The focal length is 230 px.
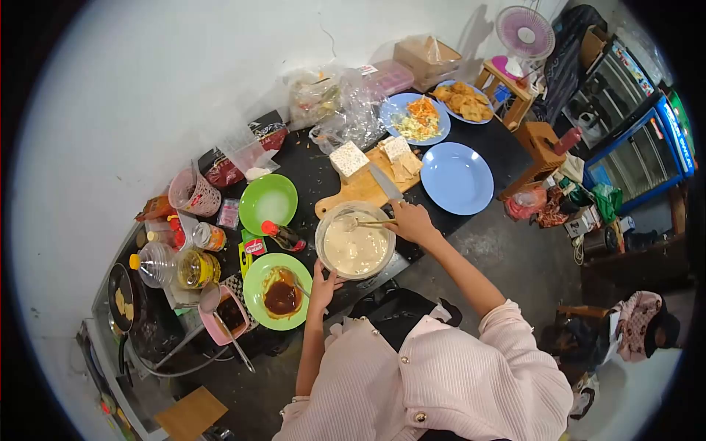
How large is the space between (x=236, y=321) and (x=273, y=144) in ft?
1.695

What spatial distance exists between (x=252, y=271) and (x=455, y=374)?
0.524m

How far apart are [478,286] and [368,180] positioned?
391 millimetres

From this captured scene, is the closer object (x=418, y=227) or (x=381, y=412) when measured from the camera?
(x=381, y=412)

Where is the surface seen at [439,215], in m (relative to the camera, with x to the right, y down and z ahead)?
(0.223, -0.031, 0.590)

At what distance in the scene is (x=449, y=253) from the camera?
0.386 meters

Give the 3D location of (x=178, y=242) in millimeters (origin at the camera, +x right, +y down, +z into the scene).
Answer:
(-520, 46, 502)

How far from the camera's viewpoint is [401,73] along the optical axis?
0.695m

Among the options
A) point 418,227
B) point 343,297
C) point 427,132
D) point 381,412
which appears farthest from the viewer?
point 427,132

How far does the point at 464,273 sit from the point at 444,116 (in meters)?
0.529

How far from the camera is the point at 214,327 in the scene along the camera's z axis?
46.2cm

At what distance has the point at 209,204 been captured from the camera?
57.7 cm

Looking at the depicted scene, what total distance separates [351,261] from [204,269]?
39.5 centimetres

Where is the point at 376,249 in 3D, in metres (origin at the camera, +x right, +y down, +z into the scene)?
(0.046, 0.058, 0.565)

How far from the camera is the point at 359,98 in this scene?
1.862ft

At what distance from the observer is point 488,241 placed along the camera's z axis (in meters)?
1.336

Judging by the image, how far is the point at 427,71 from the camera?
611 millimetres

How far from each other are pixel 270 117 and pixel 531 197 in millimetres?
1673

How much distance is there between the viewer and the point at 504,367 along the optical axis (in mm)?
163

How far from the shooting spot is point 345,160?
1.791ft

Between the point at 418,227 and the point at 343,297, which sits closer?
the point at 418,227

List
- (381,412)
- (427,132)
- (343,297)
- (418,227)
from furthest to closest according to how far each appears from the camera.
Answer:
1. (427,132)
2. (343,297)
3. (418,227)
4. (381,412)

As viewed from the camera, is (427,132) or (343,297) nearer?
(343,297)
